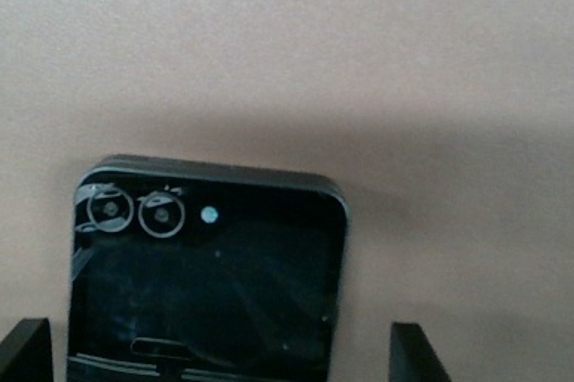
1. Tell me the distance from the camera to the small black phone at (x=205, y=326). Measure in millimeters. Tell me briefly.
Estimated at 150 mm.
2. What's the lateral misalignment of the small black phone at (x=205, y=326) relative to the jaws? Measure in millimeters. Tell me briefly.
Close to 4 mm to the left.
